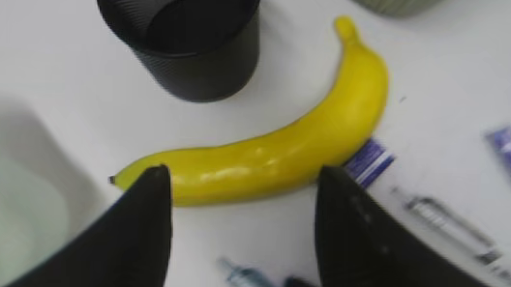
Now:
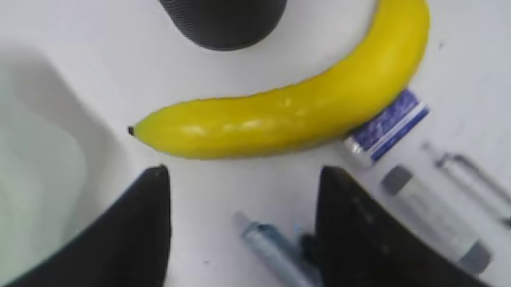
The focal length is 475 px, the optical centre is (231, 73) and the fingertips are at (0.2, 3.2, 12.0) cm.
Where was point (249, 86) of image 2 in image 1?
[223, 137]
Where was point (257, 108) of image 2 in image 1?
[232, 157]
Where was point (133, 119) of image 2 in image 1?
[113, 170]
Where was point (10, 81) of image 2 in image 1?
out of view
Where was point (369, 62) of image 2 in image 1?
[334, 113]
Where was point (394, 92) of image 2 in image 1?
[361, 139]
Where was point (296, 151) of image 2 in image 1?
[271, 197]
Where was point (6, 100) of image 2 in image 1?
out of view
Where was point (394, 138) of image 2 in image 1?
[364, 183]
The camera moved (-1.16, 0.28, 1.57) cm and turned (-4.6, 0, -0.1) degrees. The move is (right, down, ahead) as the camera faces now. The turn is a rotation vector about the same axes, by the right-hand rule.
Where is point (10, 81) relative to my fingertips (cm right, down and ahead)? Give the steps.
Match in image 1: out of view, so can't triangulate
Depth ≈ 25.2 cm
Right of the camera = (x - centre x) * depth / focal length = (10 - 231) * 25.2 / 475 = -11.7 cm
Down from the camera = (y - centre y) * depth / focal length = (81 - 73) * 25.2 / 475 = 0.4 cm
Offset = (right, down, depth) - fingertips = (-11.7, 0.4, 25.2) - (0.2, 3.2, 12.0) = (-11.9, -2.8, 13.2) cm
If I closed now, would that point be between the fingertips? no
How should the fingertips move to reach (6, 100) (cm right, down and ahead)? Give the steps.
Match in image 1: out of view, so can't triangulate
Depth ≈ 25.4 cm
Right of the camera = (x - centre x) * depth / focal length = (6 - 231) * 25.4 / 475 = -12.0 cm
Down from the camera = (y - centre y) * depth / focal length = (100 - 73) * 25.4 / 475 = 1.4 cm
Offset = (right, down, depth) - fingertips = (-12.0, 1.4, 25.4) - (0.2, 3.2, 12.0) = (-12.2, -1.8, 13.4) cm
If I closed now, would that point be between the fingertips? no
